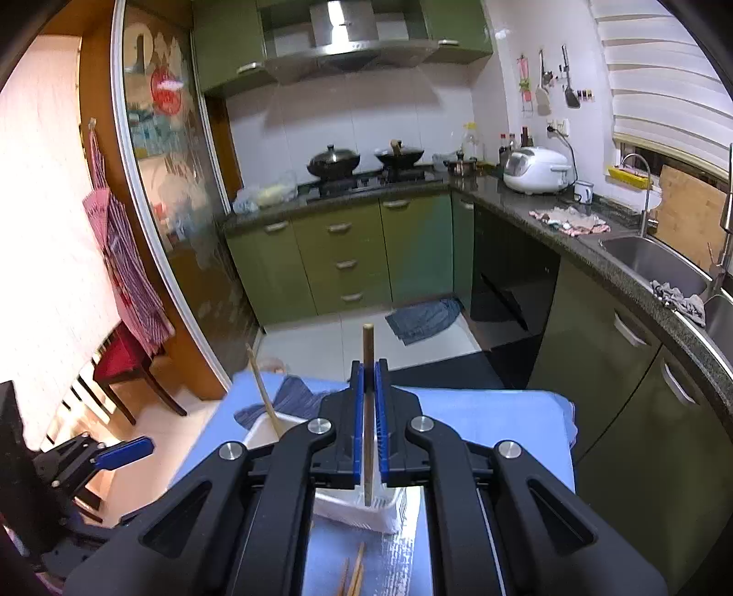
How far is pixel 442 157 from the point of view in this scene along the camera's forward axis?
1.667 m

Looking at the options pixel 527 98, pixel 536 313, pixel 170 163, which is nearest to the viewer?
pixel 536 313

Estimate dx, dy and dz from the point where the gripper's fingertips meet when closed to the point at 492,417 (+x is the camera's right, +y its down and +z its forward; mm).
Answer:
(192, 135, 239)

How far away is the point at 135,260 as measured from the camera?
858 mm

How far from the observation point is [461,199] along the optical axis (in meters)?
1.290

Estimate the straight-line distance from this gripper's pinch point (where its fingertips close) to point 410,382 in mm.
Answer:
1299

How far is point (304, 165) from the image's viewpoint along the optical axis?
1758mm

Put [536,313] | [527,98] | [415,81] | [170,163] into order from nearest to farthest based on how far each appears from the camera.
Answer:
[536,313]
[170,163]
[527,98]
[415,81]

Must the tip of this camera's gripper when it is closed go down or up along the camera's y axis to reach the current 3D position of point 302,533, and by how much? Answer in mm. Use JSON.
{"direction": "down", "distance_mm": 16}

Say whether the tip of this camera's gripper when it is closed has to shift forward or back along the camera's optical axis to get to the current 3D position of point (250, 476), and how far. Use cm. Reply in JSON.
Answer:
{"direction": "back", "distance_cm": 6.6}

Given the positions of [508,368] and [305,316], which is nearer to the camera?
[508,368]

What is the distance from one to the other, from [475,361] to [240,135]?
2082 mm

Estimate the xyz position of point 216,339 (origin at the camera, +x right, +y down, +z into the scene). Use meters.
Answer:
(-0.724, 0.182, 1.243)

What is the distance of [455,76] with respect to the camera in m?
1.460

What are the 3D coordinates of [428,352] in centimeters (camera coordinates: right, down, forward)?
(35.4, 27.3, 151.7)

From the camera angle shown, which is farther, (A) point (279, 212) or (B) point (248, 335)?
(B) point (248, 335)

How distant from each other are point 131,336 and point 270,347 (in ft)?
2.978

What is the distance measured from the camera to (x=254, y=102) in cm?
146.5

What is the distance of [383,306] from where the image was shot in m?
1.834

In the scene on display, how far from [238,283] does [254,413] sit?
1.330 metres

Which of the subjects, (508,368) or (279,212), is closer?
(508,368)

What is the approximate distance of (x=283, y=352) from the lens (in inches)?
66.07

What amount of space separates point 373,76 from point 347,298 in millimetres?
1531

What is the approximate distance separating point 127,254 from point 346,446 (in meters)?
1.237

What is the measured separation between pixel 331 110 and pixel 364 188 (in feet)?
2.341

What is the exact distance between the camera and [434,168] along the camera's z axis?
171.7cm

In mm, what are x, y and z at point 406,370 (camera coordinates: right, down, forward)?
(216, 352, 1429)
